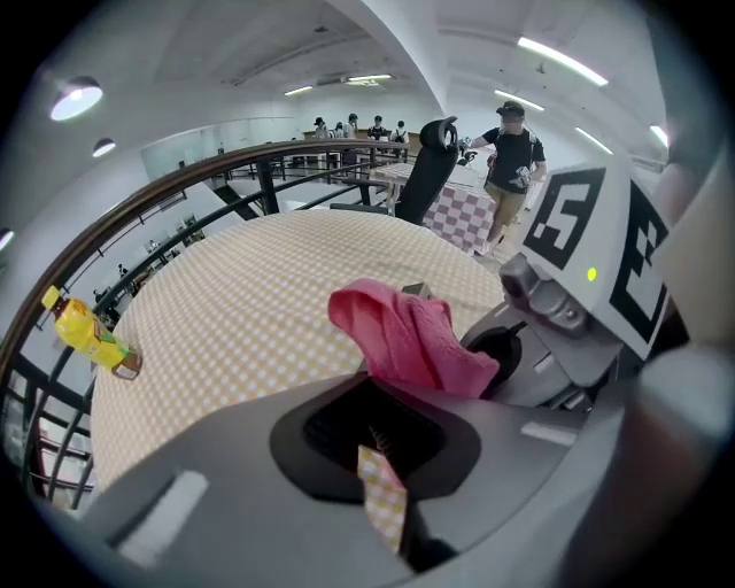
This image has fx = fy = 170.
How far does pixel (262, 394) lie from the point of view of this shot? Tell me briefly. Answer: 19 cm, roughly.
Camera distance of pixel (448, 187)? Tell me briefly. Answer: Its depth is about 112 cm.
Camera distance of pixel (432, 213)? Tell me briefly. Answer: That's 127 cm.
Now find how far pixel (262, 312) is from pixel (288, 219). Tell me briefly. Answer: About 37 cm.
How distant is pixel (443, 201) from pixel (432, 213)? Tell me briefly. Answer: Estimated: 13 cm.
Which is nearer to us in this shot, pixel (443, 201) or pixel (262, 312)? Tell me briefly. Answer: I'd say pixel (262, 312).
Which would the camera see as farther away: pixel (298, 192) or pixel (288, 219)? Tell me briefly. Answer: Pixel (298, 192), I'd say.
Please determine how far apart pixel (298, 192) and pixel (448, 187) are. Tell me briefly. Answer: About 405 cm, straight-line.
